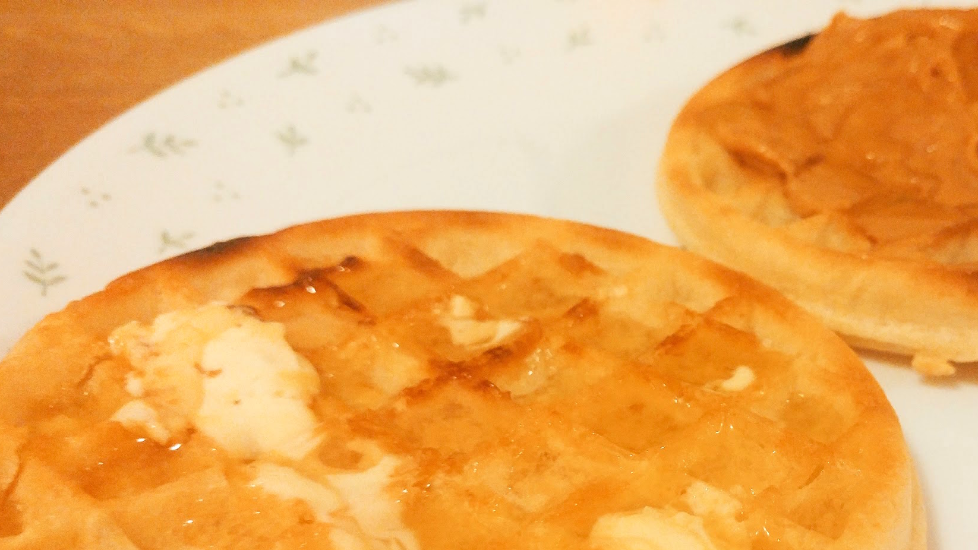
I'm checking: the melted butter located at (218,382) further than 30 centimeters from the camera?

no

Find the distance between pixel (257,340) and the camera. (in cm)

16.4 centimeters

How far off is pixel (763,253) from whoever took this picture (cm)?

19.4 centimeters

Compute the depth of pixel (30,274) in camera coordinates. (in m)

0.198 meters

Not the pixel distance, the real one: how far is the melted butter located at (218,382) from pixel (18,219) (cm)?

6.5 centimeters

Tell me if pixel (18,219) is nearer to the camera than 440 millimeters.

yes

